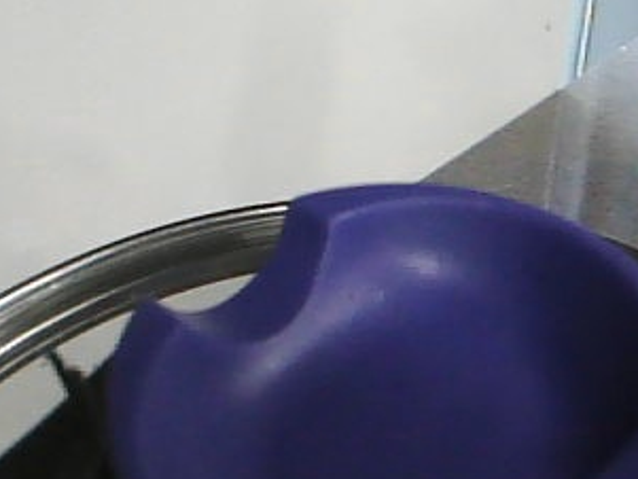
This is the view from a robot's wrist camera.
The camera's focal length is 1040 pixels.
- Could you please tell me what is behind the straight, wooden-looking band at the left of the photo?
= The band at the left is actually curved and looks like shiny metal, and behind it is a pale, whitish surface.
- dist the blue-purple knob at pixel (397, 422) to the point at (174, 274)? Use centimeters. No need to be exact. Leave out the unit.
= 10
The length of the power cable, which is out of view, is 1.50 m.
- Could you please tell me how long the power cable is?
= The power cable is 1.50 m long, according to the information given.
- Of the point at (174, 274) and the blue-purple knob at pixel (397, 422), which is a longer way from the camera?
= point at (174, 274)
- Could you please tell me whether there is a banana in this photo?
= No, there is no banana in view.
- Which is at a greater distance from the camera, the point at (475, 244) or the point at (24, 244)?
= point at (24, 244)
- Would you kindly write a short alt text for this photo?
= Close-up of a smooth purple object with a curved notch, in front of a shiny curved metal band and a pale background.
